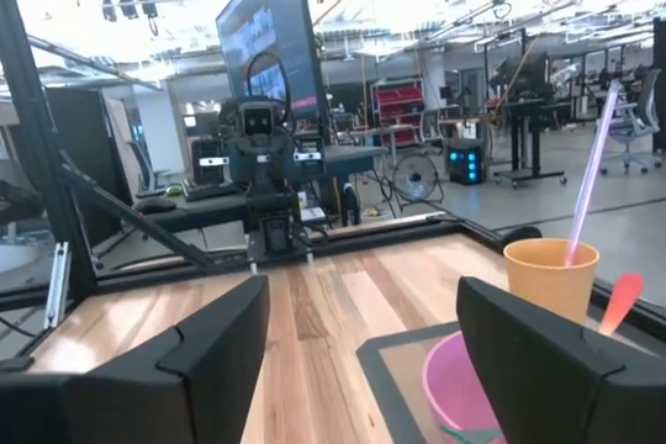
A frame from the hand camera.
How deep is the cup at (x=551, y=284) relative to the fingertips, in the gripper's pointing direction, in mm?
The cup at (x=551, y=284) is 226 mm ahead.
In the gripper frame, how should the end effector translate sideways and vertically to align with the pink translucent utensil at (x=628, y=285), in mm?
Shift 227 mm to the right and 100 mm down.
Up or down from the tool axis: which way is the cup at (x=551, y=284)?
For pointing at the cup at (x=551, y=284), the required vertical shift in the gripper's frame is down.
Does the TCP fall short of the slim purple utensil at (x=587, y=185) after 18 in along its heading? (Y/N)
N
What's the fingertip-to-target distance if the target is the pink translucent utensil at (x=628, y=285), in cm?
30.8 cm in a straight line.
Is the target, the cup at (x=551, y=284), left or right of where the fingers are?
Looks like right.
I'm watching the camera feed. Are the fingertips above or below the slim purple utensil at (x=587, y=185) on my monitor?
The fingertips appear below the slim purple utensil at (x=587, y=185) in the image.
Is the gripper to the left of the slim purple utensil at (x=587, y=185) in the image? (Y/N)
Y
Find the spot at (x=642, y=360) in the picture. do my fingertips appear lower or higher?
In the picture, the fingertips appear higher than the spot at (x=642, y=360).
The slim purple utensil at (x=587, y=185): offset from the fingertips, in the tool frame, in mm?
Measured from the fingertips in the end effector's frame, the slim purple utensil at (x=587, y=185) lies 245 mm to the right, 46 mm down and 284 mm forward.
